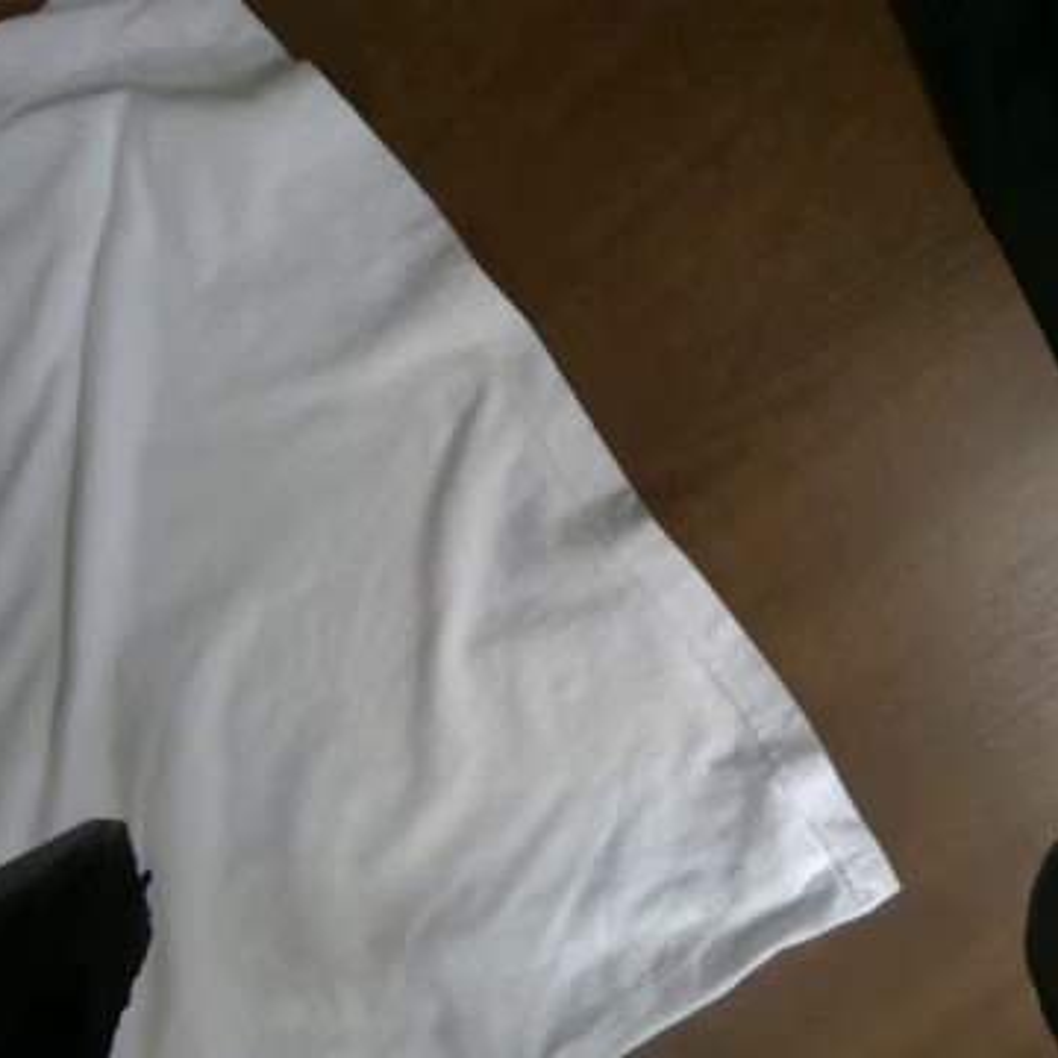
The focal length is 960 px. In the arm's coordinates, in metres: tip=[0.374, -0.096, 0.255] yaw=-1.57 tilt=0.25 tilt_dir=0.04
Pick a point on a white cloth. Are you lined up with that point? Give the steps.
White cloth: pixel (160, 542)
Spot straight below the gripper: (596, 494)
Gap right in the image: about -0.164 m
Gap up in the image: about -0.020 m
Image right, in the arm's axes = (cos(yaw), sin(yaw)) = (cos(-1.57), sin(-1.57)) = (0.001, -1.000)
Image up, in the arm's axes = (-sin(yaw), cos(yaw)) = (1.000, 0.001)
Move = gap right * image right + gap up * image up = -0.164 * (0.001, -1.000) + (-0.020) * (1.000, 0.001) = (-0.020, 0.164) m
Target = tip + move = (0.374, -0.096) + (-0.020, 0.164) = (0.354, 0.068) m
Distance to move = sqrt((-0.020)^2 + 0.164^2) = 0.165 m
Lined up (within 0.02 m)? 0.165 >= 0.02, so no
